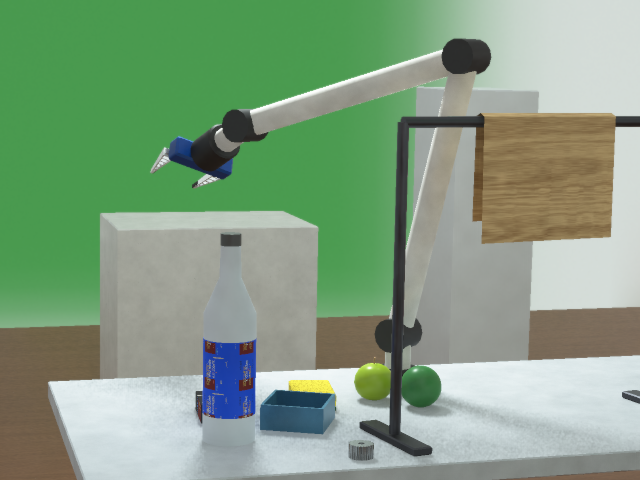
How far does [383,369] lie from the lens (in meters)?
2.21

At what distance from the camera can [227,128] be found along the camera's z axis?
234.3cm

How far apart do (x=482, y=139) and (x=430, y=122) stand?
0.11 meters

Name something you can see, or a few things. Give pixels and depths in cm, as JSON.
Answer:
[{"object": "tray", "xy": [297, 411], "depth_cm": 202.1}, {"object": "gear", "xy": [361, 450], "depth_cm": 188.7}]

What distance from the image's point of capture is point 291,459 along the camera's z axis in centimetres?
188.8

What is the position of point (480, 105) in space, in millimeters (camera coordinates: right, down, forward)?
(525, -440, 4471)

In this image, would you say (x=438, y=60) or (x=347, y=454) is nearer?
(x=347, y=454)

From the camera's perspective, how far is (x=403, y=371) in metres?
2.28

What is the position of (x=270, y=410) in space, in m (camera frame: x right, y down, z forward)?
(-0.074, 0.253, 2.028)

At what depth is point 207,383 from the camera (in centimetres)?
194.7

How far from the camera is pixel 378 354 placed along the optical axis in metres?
5.96

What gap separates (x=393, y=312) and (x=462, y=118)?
0.971ft

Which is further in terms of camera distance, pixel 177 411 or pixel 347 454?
pixel 177 411

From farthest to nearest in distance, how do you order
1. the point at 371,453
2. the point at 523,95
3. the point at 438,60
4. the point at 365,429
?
the point at 523,95 > the point at 438,60 > the point at 365,429 > the point at 371,453

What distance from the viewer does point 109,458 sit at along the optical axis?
73.82 inches

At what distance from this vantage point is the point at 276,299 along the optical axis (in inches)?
189.31

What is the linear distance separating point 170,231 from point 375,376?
2.56 meters

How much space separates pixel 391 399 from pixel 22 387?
3.51 m
